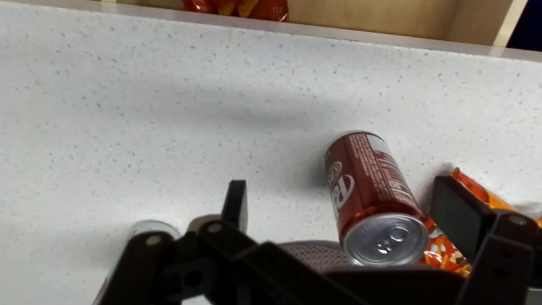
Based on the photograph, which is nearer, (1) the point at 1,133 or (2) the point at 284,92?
(2) the point at 284,92

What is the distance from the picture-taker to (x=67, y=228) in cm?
36.4

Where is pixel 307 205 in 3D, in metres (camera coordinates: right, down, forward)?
(0.036, 0.052, 0.341)

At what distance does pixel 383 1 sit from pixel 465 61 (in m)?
0.156

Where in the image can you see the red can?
(365, 175)

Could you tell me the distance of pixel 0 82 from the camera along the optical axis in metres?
0.276

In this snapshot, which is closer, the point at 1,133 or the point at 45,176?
the point at 1,133

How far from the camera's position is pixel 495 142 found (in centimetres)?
29.8

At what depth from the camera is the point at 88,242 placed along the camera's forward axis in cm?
37.5

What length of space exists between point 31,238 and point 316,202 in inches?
12.06

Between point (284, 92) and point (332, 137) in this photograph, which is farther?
point (332, 137)

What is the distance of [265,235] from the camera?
1.193ft

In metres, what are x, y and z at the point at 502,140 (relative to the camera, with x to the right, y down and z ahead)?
(0.200, -0.010, 0.297)

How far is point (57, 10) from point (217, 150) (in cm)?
15.5

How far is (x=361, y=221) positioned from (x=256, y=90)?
0.131m

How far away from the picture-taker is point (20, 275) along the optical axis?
407 millimetres

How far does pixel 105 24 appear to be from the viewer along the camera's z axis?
251 mm

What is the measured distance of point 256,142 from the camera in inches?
11.93
